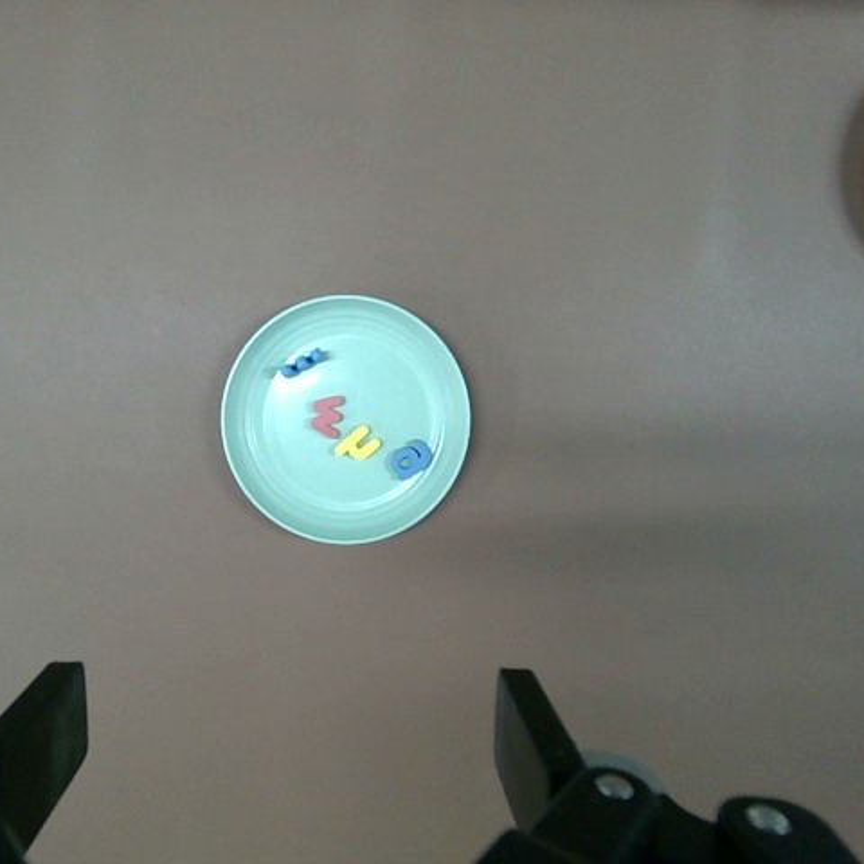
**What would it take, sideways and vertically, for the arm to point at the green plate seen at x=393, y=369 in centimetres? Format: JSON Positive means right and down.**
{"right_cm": 5.6, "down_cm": -8.3}

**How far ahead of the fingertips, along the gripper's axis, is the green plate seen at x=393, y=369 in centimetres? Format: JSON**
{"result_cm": 41.6}

